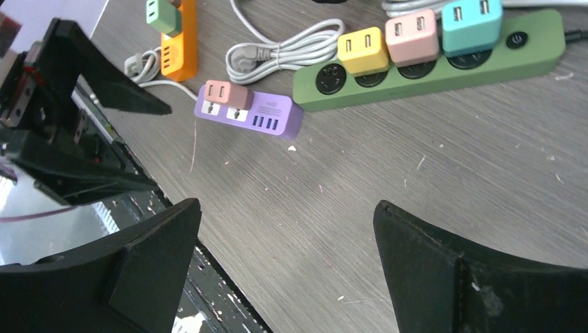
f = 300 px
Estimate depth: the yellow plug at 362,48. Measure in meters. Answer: 0.270 meters.
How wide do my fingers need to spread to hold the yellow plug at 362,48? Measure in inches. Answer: I'd say 1.7 inches.
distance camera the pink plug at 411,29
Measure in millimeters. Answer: The pink plug at 411,29 sits about 252 millimeters away.
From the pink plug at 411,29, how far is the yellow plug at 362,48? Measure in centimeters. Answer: Approximately 4.3 centimeters.
